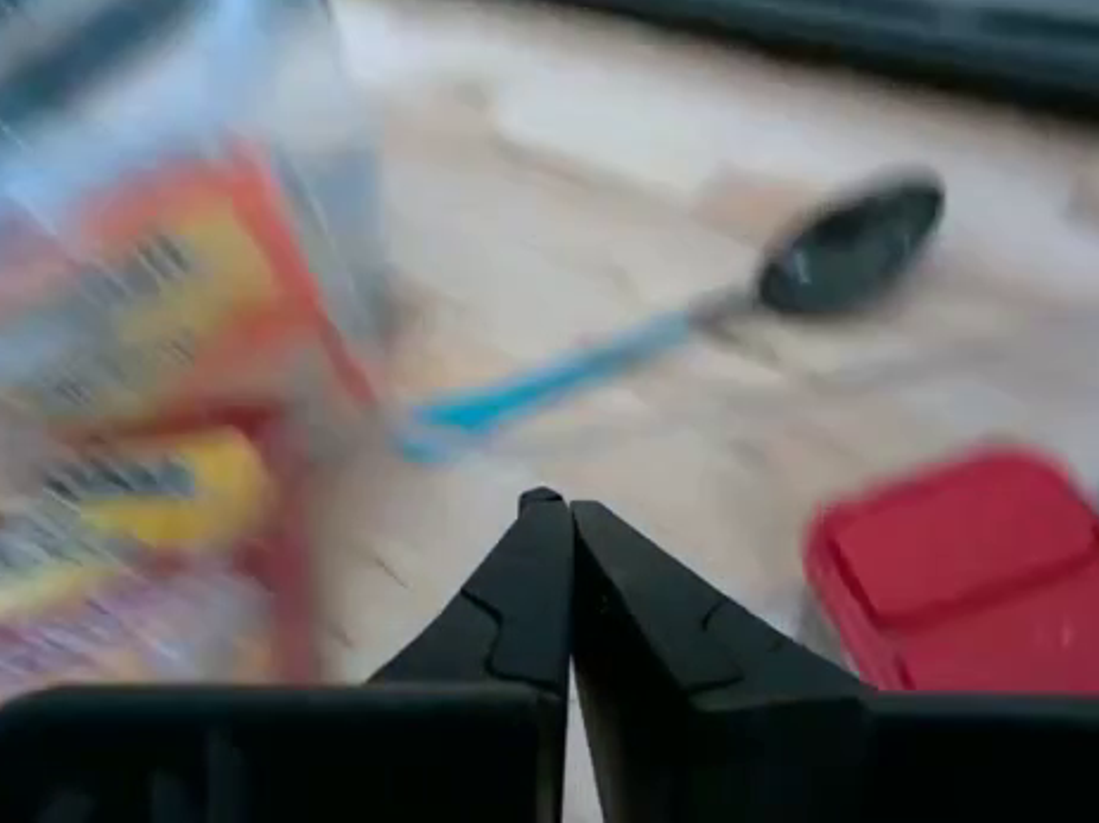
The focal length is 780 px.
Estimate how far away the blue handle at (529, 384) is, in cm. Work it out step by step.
True size ~ 11.7 cm
Edge pixels: (401, 445), (691, 309)
Size in pixels = sqrt((691 - 401)**2 + (445 - 309)**2) = 320 px
Depth = focal length * true size / size in pixels = 780 * 11.7 / 320 = 28.5 cm
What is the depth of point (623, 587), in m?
0.077
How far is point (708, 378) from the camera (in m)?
0.267
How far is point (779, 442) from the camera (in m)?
0.246
